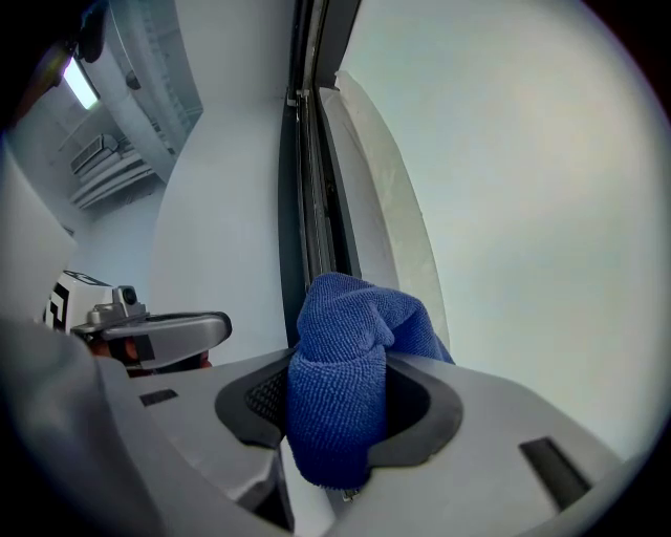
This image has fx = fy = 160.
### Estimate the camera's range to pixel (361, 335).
0.082 meters.

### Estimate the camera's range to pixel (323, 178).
0.178 meters.

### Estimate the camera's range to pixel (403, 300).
0.099 meters.

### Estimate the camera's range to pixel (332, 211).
0.173 meters.

